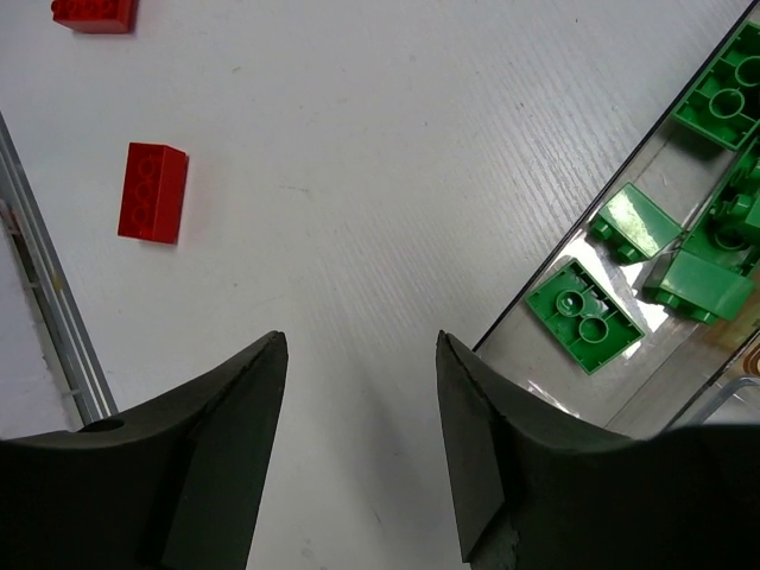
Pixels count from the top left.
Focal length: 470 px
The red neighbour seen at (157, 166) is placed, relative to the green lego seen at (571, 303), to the left in this shot.
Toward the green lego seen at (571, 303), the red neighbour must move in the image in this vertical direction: down.
